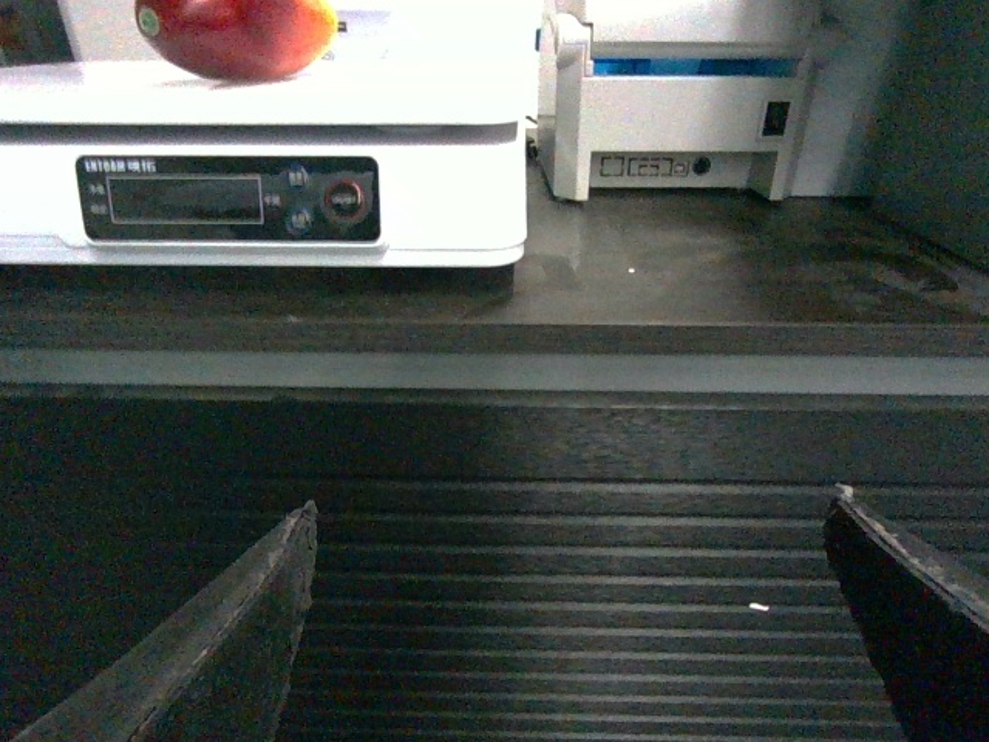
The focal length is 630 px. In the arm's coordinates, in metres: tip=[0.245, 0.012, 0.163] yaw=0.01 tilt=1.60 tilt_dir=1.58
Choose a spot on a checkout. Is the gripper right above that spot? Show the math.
Checkout: pixel (495, 527)
Where the gripper would land: (548, 709)
Error right in the image ≈ -0.015 m
Error up in the image ≈ 0.177 m
Image right, in the arm's axes = (cos(yaw), sin(yaw)) = (cos(0.01), sin(0.01)) = (1.000, 0.010)
Image up, in the arm's axes = (-sin(yaw), cos(yaw)) = (-0.010, 1.000)
Move = error right × image right + error up × image up = -0.015 × (1.000, 0.010) + 0.177 × (-0.010, 1.000) = (-0.017, 0.177) m
New position = tip + move = (0.245, 0.012) + (-0.017, 0.177) = (0.228, 0.189) m
Length of the move = √((-0.017)² + 0.177²) = 0.178 m
Lined up (within 0.02 m)? 0.178 ≥ 0.02, so no
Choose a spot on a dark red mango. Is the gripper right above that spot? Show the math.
Dark red mango: pixel (237, 34)
Where the gripper would land: (548, 709)
Error right in the image ≈ -0.143 m
Error up in the image ≈ 0.263 m
Image right, in the arm's axes = (cos(yaw), sin(yaw)) = (cos(0.01), sin(0.01)) = (1.000, 0.010)
Image up, in the arm's axes = (-sin(yaw), cos(yaw)) = (-0.010, 1.000)
Move = error right × image right + error up × image up = -0.143 × (1.000, 0.010) + 0.263 × (-0.010, 1.000) = (-0.146, 0.262) m
New position = tip + move = (0.245, 0.012) + (-0.146, 0.262) = (0.099, 0.274) m
Length of the move = √((-0.146)² + 0.262²) = 0.300 m
Lined up (within 0.02 m)? 0.300 ≥ 0.02, so no
